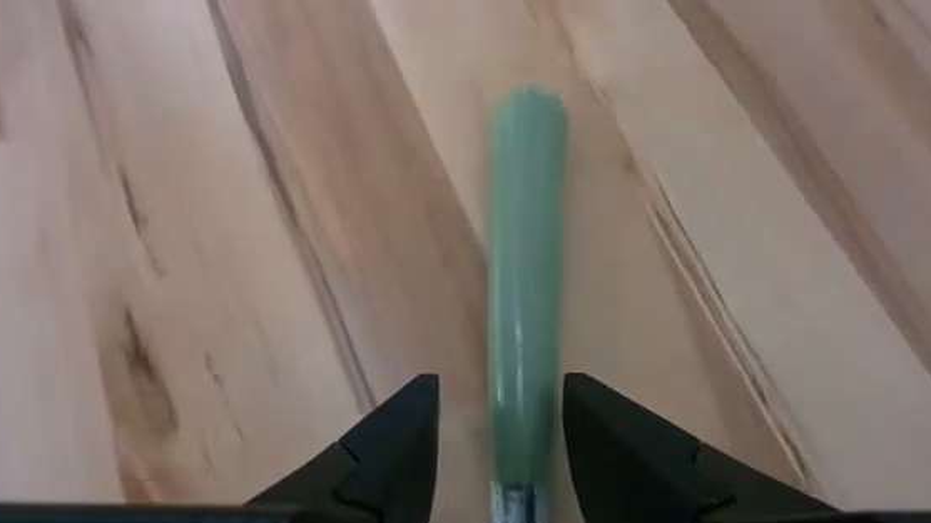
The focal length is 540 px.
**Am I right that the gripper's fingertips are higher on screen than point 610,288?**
No

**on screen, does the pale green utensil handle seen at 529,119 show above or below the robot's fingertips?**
Above

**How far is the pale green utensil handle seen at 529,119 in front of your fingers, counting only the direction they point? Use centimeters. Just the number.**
2.1

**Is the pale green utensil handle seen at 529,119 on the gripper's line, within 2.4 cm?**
No

